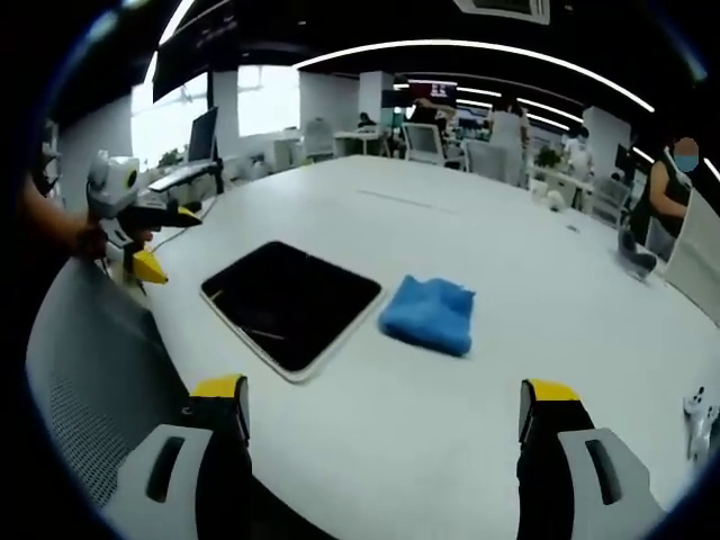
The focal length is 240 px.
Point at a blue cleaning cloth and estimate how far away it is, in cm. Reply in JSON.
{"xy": [429, 314], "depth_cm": 23.8}
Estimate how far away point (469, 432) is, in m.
0.153
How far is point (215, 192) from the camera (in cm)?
102.6
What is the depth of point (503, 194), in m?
0.752
